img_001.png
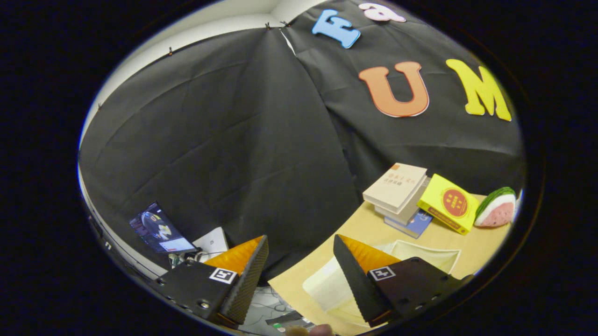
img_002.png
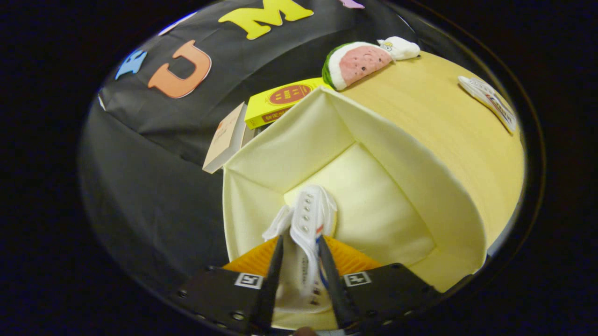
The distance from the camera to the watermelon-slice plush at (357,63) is 311 mm.
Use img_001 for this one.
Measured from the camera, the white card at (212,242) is 665 mm away.
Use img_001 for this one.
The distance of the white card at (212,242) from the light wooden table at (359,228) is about 805 mm.
